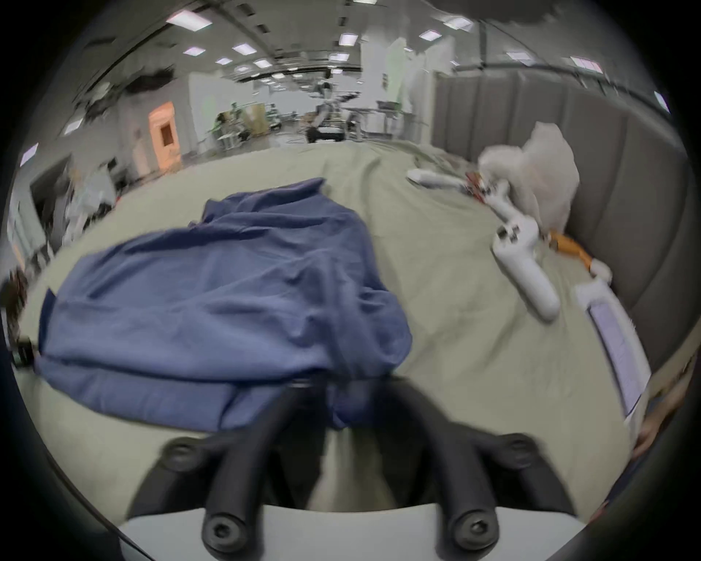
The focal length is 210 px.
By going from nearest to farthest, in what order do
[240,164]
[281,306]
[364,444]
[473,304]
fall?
[364,444] → [281,306] → [473,304] → [240,164]

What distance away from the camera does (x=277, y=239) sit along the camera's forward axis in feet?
0.653

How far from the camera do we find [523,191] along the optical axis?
252 mm

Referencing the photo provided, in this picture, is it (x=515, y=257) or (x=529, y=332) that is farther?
(x=515, y=257)

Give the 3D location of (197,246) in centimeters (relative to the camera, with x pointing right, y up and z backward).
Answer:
(-18.1, 4.1, -20.0)

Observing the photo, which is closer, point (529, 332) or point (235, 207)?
point (529, 332)

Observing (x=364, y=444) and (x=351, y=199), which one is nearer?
(x=364, y=444)

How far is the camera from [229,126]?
154.41 inches

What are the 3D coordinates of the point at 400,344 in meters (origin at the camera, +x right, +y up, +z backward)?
(0.031, -0.040, -0.126)

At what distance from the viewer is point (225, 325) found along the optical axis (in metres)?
0.114

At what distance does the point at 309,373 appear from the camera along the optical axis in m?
0.106

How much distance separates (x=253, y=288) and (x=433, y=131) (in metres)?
0.971

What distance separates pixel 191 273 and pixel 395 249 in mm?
210

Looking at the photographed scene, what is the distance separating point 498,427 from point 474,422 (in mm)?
20

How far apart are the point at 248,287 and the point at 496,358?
191 millimetres

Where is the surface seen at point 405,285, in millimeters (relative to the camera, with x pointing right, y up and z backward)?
(46, -4, -172)

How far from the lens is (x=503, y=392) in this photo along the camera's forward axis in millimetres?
103

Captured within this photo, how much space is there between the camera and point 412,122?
106.34 inches

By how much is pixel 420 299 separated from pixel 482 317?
0.057m

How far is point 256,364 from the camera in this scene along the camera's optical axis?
0.325 feet

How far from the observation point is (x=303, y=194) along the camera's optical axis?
0.904 feet

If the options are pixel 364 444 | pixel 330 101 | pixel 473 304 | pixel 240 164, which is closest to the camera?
pixel 364 444

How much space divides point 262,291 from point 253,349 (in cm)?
4.7
